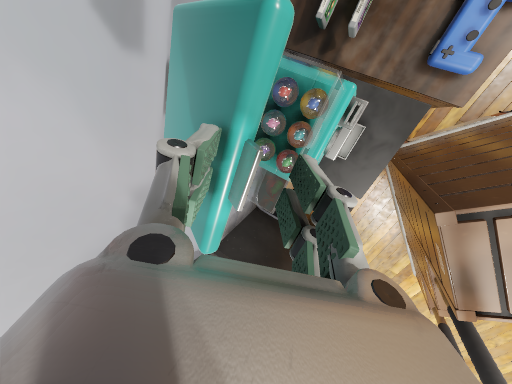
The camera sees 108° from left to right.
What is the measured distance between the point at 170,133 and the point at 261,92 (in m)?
0.171

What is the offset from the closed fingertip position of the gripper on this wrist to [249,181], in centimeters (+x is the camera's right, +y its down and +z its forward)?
(-0.1, 0.0, -0.7)

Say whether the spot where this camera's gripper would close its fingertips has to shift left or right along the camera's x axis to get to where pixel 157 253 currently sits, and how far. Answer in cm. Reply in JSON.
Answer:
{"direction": "left", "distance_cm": 1.6}

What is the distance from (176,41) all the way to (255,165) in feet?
0.591

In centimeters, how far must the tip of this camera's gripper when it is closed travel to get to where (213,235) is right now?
6.5

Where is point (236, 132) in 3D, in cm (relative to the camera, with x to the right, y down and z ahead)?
(-1.2, -3.7, 11.6)

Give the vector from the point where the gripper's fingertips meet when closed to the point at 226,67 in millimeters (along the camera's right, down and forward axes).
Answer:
(-15, -71, -13)

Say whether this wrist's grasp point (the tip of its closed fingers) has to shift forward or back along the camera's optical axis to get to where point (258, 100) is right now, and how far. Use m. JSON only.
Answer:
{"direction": "back", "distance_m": 0.021}

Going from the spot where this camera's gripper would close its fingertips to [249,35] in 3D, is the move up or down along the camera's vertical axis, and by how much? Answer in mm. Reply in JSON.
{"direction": "up", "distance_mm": 74}

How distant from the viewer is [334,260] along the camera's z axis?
6.5cm

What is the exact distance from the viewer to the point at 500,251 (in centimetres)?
33.3

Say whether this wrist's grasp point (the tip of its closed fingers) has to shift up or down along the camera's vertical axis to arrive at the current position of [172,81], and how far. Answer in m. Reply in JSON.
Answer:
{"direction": "up", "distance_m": 0.120}

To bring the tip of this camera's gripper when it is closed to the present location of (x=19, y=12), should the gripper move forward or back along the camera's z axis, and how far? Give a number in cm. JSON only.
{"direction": "forward", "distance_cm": 3.2}

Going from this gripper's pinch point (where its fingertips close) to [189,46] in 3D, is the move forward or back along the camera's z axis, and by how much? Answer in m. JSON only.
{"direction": "forward", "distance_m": 0.036}

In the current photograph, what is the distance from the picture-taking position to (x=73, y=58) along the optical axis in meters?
0.203

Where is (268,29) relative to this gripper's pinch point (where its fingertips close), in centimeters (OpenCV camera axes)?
(0.9, -7.2, -3.9)

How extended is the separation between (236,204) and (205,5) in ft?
0.480

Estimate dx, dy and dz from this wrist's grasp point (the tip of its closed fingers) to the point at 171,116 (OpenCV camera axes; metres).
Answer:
(-0.099, -0.085, 0.098)

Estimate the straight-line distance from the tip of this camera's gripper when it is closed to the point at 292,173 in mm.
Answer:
32

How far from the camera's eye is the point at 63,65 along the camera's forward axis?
199 millimetres
